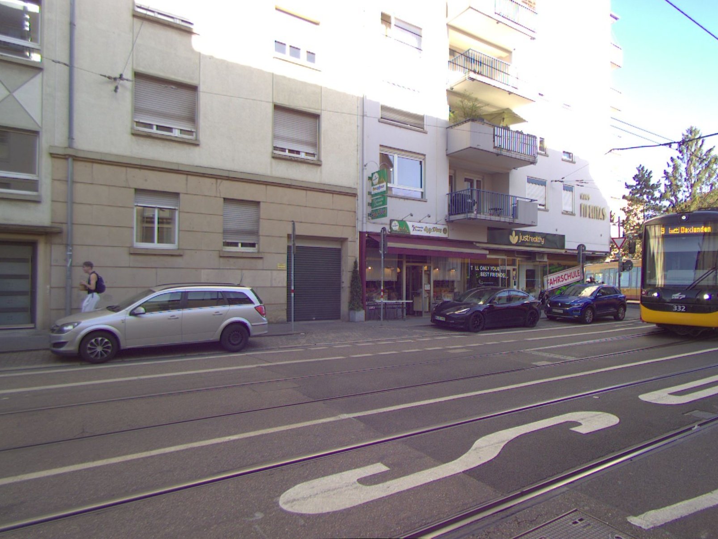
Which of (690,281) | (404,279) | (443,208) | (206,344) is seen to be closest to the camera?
(206,344)

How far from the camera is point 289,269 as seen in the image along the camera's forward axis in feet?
51.5

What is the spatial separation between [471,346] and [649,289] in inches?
240

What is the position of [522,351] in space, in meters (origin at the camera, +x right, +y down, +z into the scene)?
(3.39, 1.64, 9.05)

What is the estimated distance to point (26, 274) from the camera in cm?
1194

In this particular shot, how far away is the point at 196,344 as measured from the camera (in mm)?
10703

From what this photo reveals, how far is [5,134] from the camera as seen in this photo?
44.2 feet

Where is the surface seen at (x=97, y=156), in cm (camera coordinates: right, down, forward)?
(-710, -296, 1232)

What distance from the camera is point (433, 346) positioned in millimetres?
9892

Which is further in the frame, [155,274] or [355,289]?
[355,289]

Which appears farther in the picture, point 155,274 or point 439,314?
point 439,314

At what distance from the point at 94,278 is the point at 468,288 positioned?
1321 centimetres

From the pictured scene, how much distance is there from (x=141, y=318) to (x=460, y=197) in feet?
42.2

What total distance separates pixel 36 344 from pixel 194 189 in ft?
19.0

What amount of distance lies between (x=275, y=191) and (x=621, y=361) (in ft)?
36.8

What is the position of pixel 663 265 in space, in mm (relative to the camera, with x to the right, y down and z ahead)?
(9850, -120, 13945)

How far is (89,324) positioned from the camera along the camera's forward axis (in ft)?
29.2

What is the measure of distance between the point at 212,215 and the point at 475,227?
11595 millimetres

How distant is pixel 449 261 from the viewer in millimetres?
20236

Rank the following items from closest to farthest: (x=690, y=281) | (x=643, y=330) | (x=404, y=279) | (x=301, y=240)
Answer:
(x=690, y=281) < (x=643, y=330) < (x=301, y=240) < (x=404, y=279)

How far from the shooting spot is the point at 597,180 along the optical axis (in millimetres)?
25315

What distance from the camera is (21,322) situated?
11.9 meters
